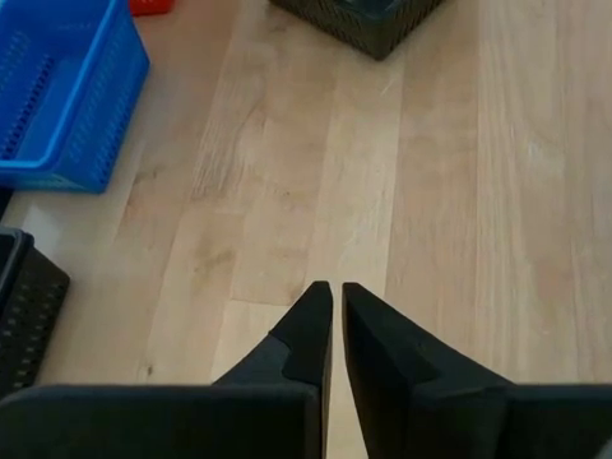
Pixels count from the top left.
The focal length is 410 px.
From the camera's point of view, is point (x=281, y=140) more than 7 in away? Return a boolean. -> true
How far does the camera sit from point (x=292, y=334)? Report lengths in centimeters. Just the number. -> 7.4
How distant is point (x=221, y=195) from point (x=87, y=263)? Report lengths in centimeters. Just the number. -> 10.6
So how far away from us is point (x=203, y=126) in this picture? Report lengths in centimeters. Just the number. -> 31.0
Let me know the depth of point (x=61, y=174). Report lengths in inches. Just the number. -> 10.3
